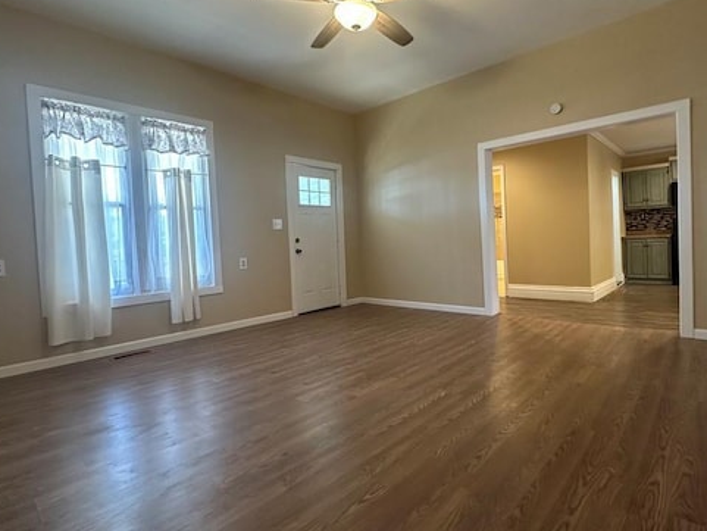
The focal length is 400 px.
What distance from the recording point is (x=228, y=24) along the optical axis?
3.50 m

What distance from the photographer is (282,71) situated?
452 centimetres

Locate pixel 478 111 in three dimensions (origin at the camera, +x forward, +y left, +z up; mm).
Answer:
(4570, -1500, 1844)

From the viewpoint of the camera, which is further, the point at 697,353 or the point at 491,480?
the point at 697,353

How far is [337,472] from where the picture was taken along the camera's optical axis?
1698 millimetres

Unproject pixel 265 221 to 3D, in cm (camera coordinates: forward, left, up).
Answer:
(505, 109, 56)

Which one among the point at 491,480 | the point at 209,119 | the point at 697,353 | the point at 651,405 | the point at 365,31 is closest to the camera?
the point at 491,480

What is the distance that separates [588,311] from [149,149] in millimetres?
5273

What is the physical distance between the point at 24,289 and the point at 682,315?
5557 millimetres

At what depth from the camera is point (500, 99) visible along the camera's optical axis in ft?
14.3

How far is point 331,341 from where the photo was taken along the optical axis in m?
3.93

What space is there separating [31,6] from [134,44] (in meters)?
0.78

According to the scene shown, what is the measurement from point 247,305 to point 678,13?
202 inches

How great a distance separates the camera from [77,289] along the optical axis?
359cm

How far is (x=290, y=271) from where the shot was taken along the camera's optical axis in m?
5.33

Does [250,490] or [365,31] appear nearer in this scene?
[250,490]

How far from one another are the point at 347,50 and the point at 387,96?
149 cm

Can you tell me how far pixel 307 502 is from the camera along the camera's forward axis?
1.52 m

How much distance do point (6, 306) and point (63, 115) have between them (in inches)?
65.3

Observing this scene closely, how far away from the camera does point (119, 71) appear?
12.7ft

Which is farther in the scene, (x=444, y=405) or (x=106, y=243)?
(x=106, y=243)

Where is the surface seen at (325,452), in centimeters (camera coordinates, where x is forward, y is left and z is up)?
(187, 12, -85)

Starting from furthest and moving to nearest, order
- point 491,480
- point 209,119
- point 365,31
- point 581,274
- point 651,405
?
point 581,274 > point 209,119 > point 365,31 > point 651,405 > point 491,480
